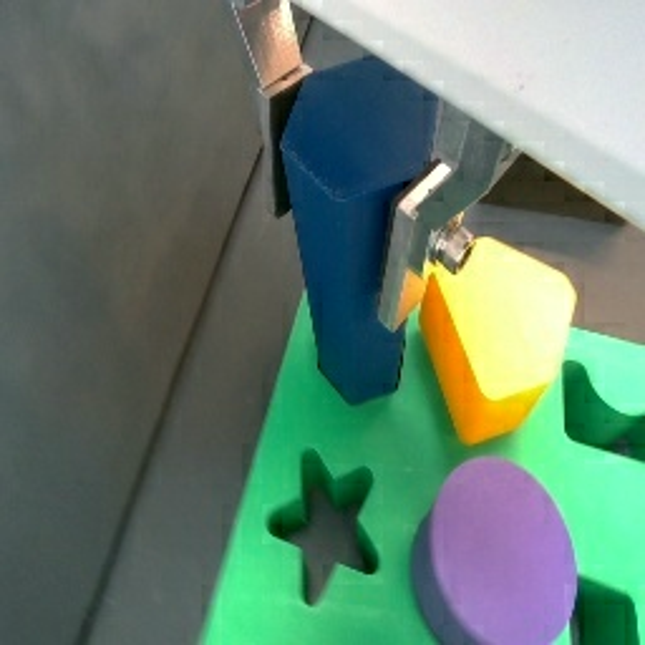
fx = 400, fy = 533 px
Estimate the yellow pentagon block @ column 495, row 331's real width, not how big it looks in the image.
2.7 inches wide.
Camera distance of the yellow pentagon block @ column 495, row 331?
Looks like 6.9 inches.
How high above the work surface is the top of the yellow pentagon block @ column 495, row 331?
It reaches 4.0 inches.
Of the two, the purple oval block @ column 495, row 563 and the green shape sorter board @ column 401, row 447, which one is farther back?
I'd go with the green shape sorter board.
